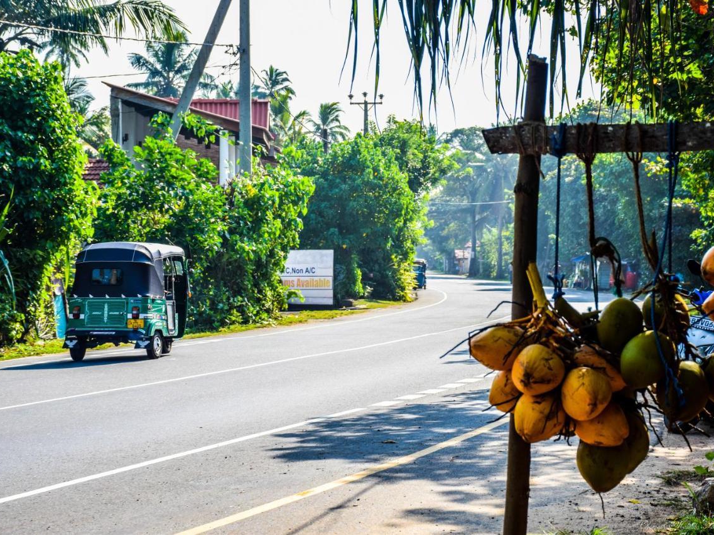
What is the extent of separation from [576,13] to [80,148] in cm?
1761

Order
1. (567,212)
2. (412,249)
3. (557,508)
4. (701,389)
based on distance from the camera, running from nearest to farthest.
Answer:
(701,389) → (557,508) → (412,249) → (567,212)

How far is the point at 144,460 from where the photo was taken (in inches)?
329

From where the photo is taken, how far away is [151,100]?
3325 cm

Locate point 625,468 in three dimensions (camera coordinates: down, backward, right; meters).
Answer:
(0.57, -2.56, 0.76)

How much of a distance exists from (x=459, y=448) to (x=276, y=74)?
61.4m

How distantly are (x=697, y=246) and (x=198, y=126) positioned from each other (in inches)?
563

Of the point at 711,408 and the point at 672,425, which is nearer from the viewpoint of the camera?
the point at 672,425

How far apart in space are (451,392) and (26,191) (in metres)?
10.8

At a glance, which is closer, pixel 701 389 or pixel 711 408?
pixel 701 389

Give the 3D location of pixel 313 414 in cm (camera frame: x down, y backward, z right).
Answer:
(181, -1104, -54)

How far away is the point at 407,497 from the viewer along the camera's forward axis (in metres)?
7.06

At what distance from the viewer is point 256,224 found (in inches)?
1054

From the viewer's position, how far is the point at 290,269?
34.2 meters

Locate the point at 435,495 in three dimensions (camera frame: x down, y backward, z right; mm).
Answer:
(1808, -7131, 621)

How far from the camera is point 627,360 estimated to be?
2.44m

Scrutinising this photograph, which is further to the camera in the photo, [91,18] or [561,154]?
[91,18]

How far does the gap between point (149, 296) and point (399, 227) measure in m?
25.1

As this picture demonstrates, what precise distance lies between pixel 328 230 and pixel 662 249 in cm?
3656

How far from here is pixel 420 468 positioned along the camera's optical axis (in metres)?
8.14

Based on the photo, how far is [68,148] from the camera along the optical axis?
1966 cm

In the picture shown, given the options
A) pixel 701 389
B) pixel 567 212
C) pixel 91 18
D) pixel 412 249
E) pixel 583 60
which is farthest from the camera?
pixel 567 212

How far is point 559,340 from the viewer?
2.61m
